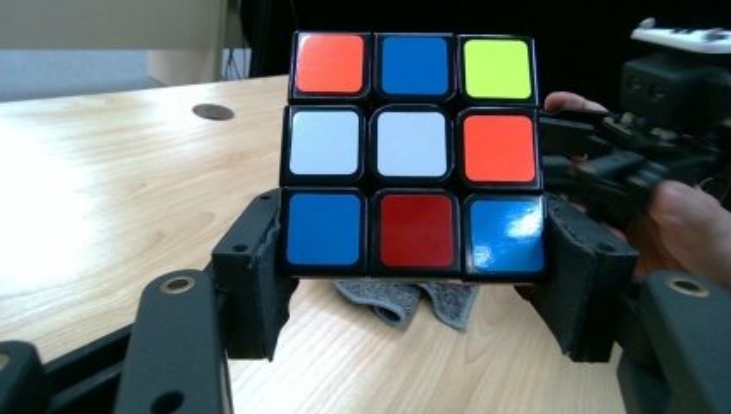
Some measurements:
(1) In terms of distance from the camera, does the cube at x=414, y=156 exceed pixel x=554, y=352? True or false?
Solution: false
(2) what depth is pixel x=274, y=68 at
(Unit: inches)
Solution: ~59.3 in
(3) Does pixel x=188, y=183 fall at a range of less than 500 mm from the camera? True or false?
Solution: true
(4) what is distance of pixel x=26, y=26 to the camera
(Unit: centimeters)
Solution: ~118.3 cm
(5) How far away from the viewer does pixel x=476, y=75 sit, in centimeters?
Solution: ~9.1 cm
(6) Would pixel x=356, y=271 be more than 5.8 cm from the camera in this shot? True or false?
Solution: true
